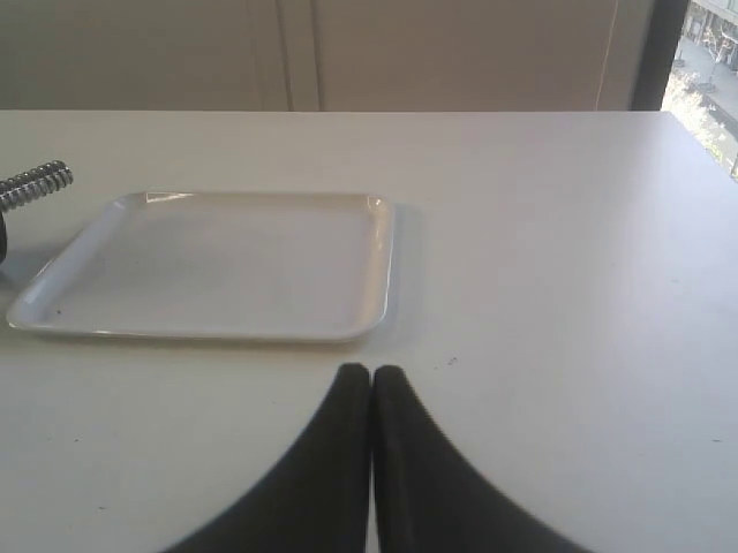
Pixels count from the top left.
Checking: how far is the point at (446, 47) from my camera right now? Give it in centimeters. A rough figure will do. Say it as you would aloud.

Eighty-three centimetres

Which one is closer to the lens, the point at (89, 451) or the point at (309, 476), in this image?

The point at (309, 476)

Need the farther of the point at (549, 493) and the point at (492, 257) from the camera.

The point at (492, 257)

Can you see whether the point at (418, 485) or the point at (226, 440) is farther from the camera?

The point at (226, 440)

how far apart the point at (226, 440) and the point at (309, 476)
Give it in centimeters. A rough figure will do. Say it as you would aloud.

Twenty-eight centimetres

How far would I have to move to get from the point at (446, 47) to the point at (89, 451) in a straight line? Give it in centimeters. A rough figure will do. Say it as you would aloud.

Seventy-one centimetres

